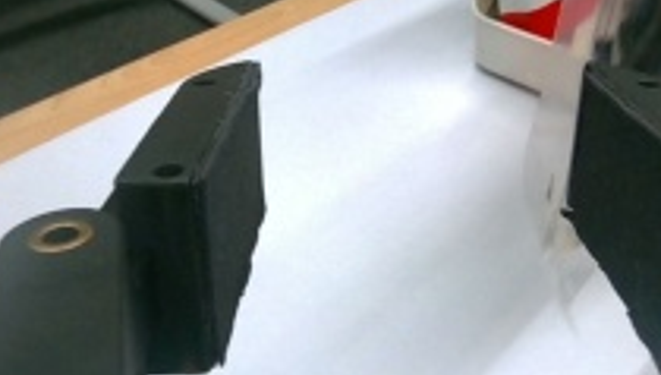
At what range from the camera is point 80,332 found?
0.064 meters

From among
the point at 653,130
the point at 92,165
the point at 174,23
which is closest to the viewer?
the point at 653,130

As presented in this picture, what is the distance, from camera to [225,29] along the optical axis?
24.07 inches

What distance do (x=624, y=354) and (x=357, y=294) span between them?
0.455ft

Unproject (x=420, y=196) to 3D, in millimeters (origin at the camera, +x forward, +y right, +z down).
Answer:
(423, 56, 6)

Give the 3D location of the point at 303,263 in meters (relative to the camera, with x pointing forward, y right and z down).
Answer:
(0.385, -0.014, 0.042)

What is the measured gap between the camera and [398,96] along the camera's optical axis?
504 mm

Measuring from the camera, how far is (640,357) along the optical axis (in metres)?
0.336

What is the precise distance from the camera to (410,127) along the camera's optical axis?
47.6 cm

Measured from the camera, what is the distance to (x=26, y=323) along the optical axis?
0.213ft

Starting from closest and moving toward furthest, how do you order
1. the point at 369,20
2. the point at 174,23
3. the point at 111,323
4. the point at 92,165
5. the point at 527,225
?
the point at 111,323 → the point at 527,225 → the point at 92,165 → the point at 369,20 → the point at 174,23

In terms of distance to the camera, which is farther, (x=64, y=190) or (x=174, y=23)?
(x=174, y=23)

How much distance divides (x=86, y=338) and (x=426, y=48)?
520 millimetres

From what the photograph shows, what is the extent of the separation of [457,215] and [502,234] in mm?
29

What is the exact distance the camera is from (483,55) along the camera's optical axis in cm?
51.2

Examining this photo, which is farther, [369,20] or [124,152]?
[369,20]

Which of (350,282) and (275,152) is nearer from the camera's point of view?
(350,282)

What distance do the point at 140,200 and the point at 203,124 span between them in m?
0.017

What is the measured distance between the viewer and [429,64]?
540 millimetres

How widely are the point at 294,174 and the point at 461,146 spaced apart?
0.377ft

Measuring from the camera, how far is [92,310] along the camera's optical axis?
6.6 cm

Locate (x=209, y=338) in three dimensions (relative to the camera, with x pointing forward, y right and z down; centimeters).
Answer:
(8.7, -1.5, 1.9)
